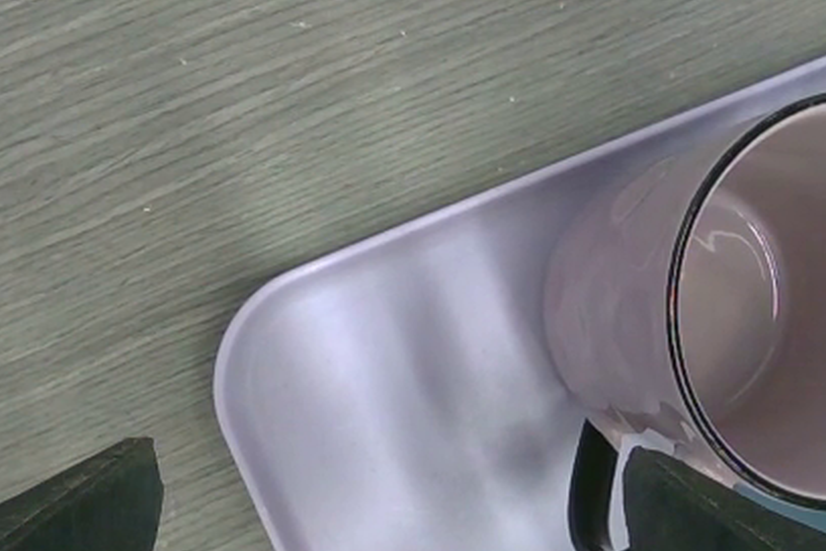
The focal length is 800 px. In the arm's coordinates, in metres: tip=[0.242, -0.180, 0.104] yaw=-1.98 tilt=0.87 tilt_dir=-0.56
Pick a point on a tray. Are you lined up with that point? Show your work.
Tray: pixel (393, 408)
Spot straight below the gripper: (340, 419)
Gap right in the picture ≈ 0.016 m
Gap up in the picture ≈ 0.004 m
Picture right, in the arm's axes = (cos(yaw), sin(yaw)) = (cos(-1.98), sin(-1.98)) = (-0.398, -0.917)
Picture up, in the arm's axes = (-sin(yaw), cos(yaw)) = (0.917, -0.398)
Move = gap right × picture right + gap up × picture up = 0.016 × (-0.398, -0.917) + 0.004 × (0.917, -0.398) = (-0.003, -0.016) m
Target = tip + move = (0.242, -0.180) + (-0.003, -0.016) = (0.239, -0.196) m
Distance to move = √((-0.003)² + (-0.016)²) = 0.016 m
Lined up (within 0.02 m)? 0.016 < 0.02, so yes
